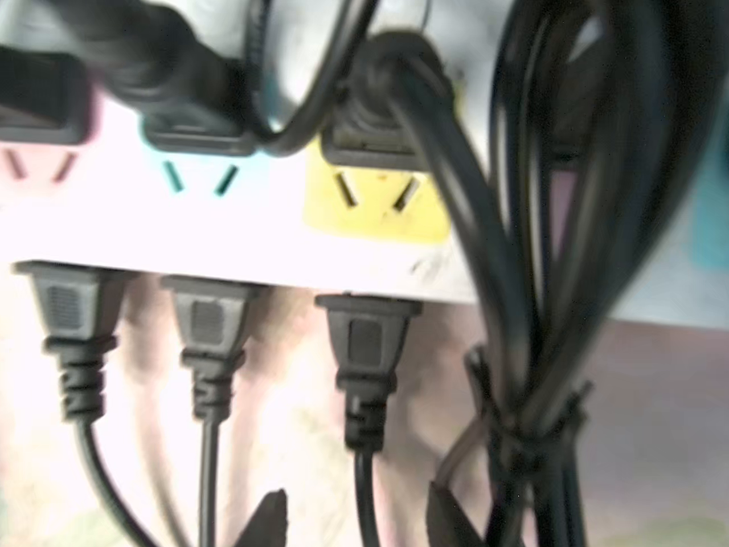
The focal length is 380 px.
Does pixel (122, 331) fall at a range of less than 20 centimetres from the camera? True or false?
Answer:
True
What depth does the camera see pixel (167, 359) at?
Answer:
12.7 centimetres
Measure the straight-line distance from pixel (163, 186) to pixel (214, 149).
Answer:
1.8 centimetres
